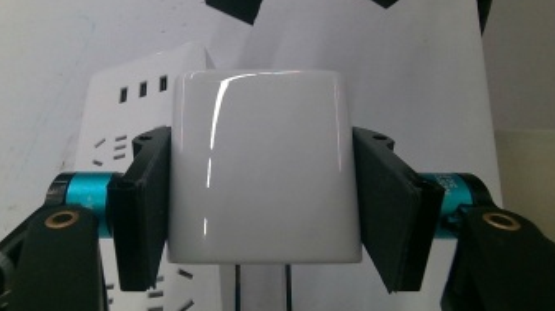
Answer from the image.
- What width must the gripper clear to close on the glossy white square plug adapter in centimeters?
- 4.1 centimeters
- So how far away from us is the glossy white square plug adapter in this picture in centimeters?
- 7.7 centimeters
